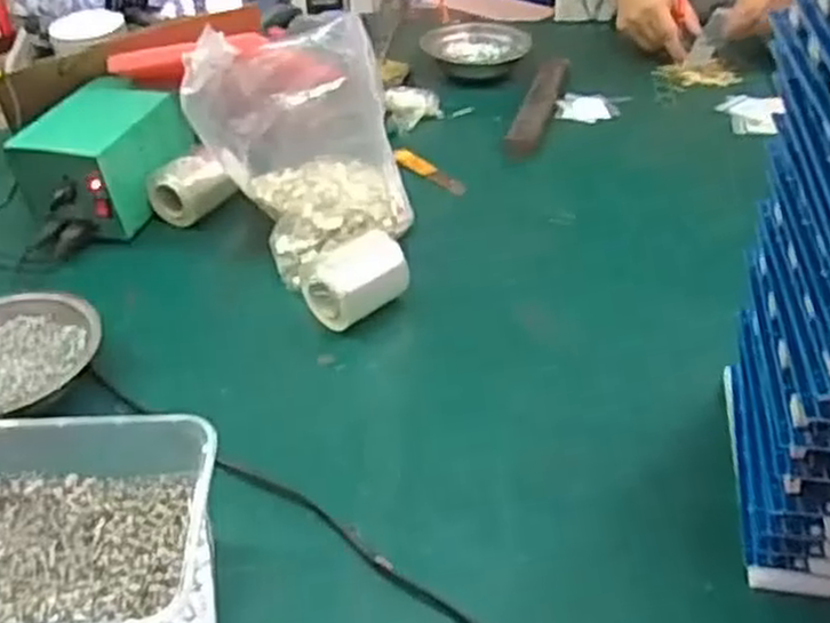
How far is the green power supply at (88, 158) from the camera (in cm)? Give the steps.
Endpoints: (3, 144), (193, 144)
Real span ~ 17.4 cm
Span in pixels = 193 - 3 = 190 px
Focal length ~ 890 px
Distance from the camera = focal length * real span / span in pixels = 890 * 17.4 / 190 = 81.5 cm
